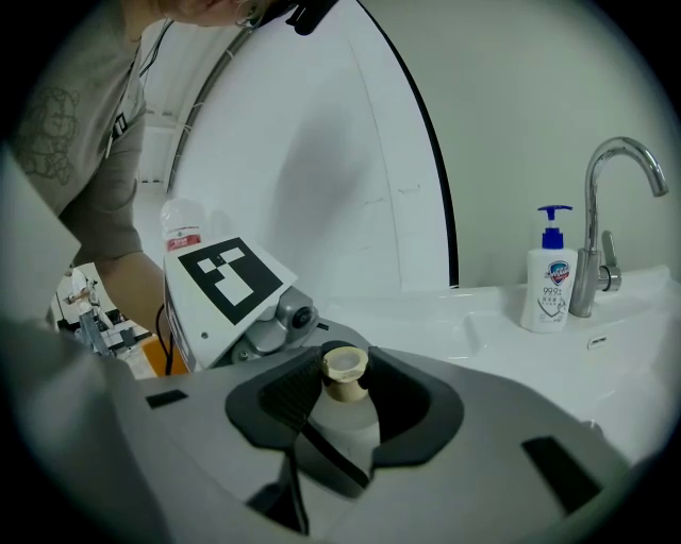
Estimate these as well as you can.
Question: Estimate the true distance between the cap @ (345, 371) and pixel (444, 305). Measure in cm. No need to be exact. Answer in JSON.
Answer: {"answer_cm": 23}

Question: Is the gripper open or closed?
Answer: The gripper's jaws are partly closed around a pale bottle-like object.

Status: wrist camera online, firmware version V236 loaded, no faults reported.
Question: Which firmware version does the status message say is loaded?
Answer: V236

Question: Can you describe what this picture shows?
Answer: A gripper holds a pale bottle-like object beside a white sink with a chrome faucet and a soap pump bottle, while a person in a short-sleeved shirt stands at the left.

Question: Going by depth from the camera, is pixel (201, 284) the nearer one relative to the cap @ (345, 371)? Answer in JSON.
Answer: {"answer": true}

